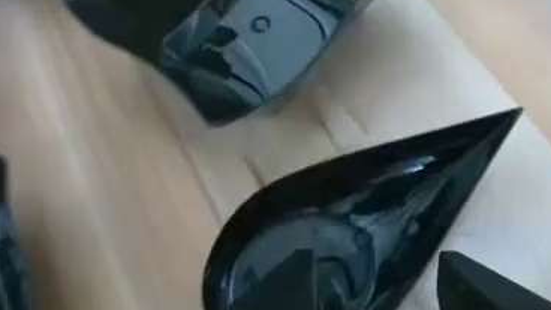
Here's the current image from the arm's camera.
Can you tell how far the spot at [189, 276] is from the camera (m)? Return JSON.
Answer: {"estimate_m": 0.140}
depth check: the spot at [521, 51] vs the teardrop-shaped plate at [346, 238], which is farther
Return JSON.
Answer: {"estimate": "spot at [521, 51]"}
Okay, the spot at [357, 44] versus the spot at [364, 205]: which one's closer to the camera? Return JSON.
Answer: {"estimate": "spot at [364, 205]"}
Find the real distance, not the image one, between the teardrop-shaped plate at [346, 238] and the spot at [357, 44]. In m, please. Return JSON.
Answer: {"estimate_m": 0.068}
